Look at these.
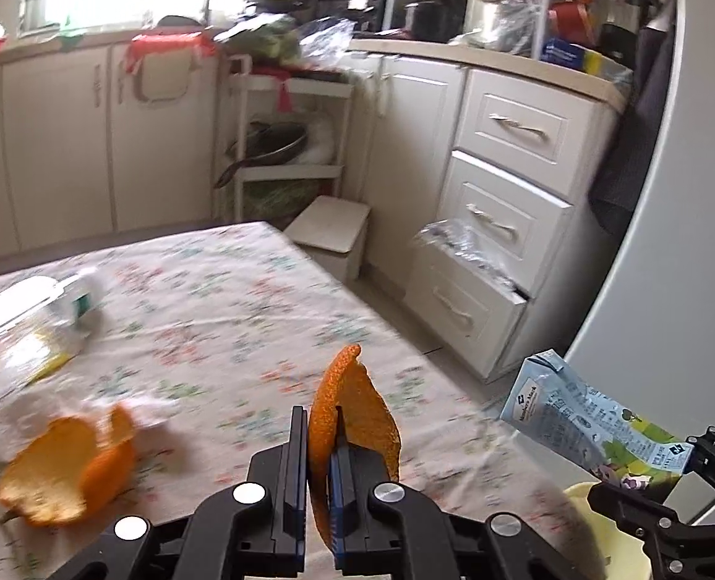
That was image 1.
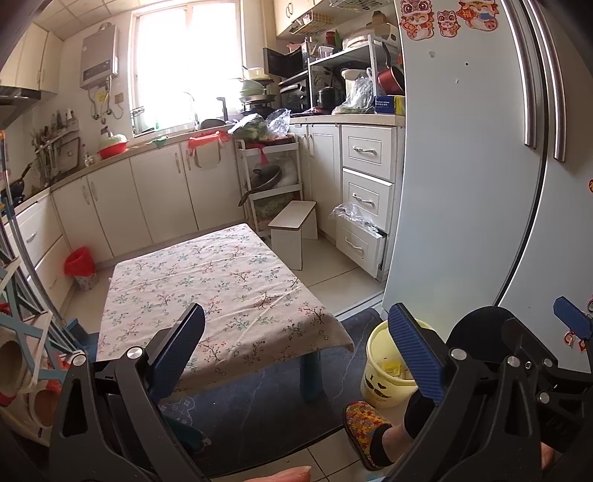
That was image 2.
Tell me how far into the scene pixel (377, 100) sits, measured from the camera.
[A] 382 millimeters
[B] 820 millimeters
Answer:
B
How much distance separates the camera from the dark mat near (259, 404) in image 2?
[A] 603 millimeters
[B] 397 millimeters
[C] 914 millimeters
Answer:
A
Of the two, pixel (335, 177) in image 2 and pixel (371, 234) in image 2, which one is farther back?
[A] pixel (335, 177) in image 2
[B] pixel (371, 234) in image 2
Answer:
A
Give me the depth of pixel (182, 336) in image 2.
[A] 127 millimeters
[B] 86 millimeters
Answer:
B
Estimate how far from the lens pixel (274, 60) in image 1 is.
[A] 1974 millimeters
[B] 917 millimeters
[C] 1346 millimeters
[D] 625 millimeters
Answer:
B
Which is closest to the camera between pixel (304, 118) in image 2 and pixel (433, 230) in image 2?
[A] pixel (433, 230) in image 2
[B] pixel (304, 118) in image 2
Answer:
A
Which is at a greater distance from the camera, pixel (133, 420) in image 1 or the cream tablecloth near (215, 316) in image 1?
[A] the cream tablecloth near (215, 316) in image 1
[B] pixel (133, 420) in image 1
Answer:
A
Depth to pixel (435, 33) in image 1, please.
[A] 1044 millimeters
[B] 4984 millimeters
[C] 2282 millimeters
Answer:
A
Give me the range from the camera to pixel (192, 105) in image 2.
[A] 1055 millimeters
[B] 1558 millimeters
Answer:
B
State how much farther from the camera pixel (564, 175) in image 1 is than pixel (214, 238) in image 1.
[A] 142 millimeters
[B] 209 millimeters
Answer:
B
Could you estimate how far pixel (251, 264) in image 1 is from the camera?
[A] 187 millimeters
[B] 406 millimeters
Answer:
B
